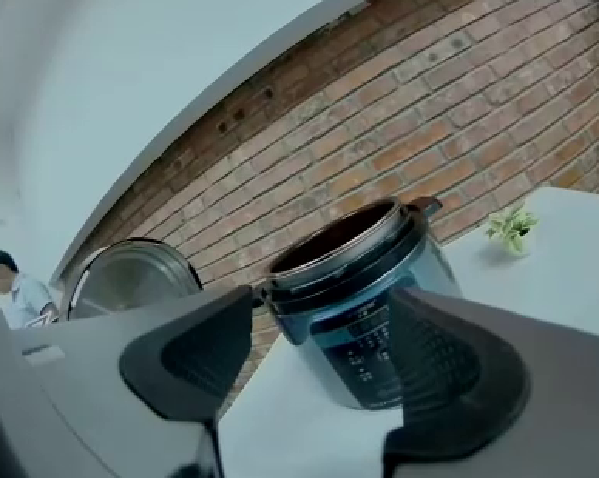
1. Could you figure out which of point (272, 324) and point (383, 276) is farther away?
point (272, 324)
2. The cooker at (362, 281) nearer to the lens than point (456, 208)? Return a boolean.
true
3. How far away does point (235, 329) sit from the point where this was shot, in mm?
93 mm
